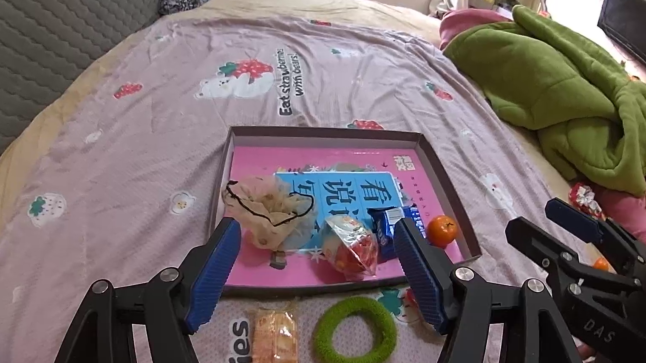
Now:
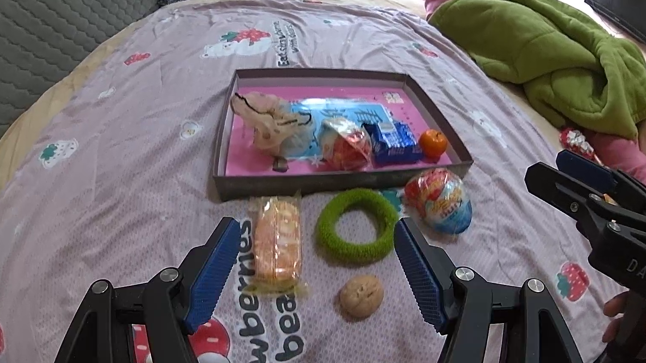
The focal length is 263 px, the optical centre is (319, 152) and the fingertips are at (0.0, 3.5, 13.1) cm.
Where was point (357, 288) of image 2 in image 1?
out of view
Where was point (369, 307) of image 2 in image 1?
out of view
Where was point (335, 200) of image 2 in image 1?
[334, 309]
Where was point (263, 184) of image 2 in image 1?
[260, 290]
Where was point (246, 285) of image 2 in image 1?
out of view
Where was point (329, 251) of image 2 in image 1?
[325, 362]
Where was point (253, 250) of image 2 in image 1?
[252, 356]
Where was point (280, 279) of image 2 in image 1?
out of view
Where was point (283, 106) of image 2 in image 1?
[281, 189]
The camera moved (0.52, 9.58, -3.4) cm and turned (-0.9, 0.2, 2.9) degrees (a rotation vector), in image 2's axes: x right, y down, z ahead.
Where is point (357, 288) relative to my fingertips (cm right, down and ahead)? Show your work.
Match in image 1: out of view, so can't triangulate
Estimated depth: about 17.3 cm
Right of the camera: about 2.8 cm
Down from the camera: about 9.9 cm
Offset = (right, down, depth) - fingertips = (2.8, 9.9, 17.3) - (0.0, 3.5, 13.1) = (2.8, 6.4, 4.2) cm
Between the fingers? no
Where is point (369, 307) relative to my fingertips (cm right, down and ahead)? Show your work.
Match in image 1: out of view, so can't triangulate
Estimated depth: about 16.5 cm
Right of the camera: about 3.6 cm
Down from the camera: about 11.3 cm
Offset = (right, down, depth) - fingertips = (3.6, 11.3, 16.5) - (0.0, 3.5, 13.1) = (3.6, 7.8, 3.4) cm
Between the fingers? no
